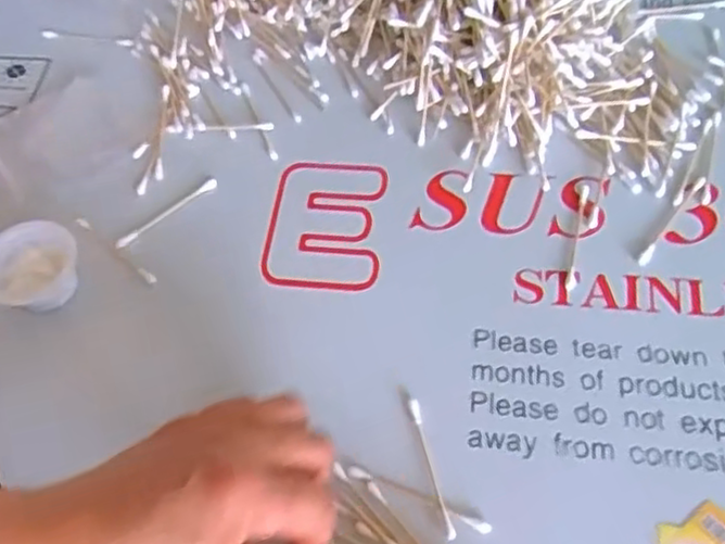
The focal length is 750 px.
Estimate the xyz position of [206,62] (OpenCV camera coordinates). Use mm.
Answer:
(-111, -149, 537)

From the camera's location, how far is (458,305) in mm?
421

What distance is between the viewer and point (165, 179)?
0.486 metres

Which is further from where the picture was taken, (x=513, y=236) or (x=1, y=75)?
(x=1, y=75)

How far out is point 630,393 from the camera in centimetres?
38.9

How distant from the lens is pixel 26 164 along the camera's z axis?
1.596 feet

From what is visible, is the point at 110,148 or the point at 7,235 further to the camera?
the point at 110,148

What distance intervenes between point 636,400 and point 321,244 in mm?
196

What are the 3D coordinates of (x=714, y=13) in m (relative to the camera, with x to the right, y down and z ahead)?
(0.244, -0.179, 0.522)

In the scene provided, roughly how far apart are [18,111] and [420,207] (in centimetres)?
29.0

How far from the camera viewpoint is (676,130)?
46.6 cm

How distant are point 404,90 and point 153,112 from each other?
17.0 centimetres

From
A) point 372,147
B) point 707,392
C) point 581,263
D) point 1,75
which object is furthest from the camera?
point 1,75

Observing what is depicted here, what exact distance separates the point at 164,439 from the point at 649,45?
1.306 feet

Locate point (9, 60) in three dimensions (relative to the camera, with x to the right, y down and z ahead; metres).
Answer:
(-0.261, -0.157, 0.556)

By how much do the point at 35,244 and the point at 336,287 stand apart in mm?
178

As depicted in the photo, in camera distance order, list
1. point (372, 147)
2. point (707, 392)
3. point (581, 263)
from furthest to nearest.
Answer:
point (372, 147) → point (581, 263) → point (707, 392)

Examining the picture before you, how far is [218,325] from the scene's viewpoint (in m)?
0.436

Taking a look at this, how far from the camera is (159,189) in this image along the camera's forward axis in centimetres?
48.2

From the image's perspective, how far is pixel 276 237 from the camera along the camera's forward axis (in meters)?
0.453

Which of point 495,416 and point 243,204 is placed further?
point 243,204

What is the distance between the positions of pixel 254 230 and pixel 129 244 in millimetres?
77

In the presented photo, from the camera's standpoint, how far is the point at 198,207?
18.46 inches
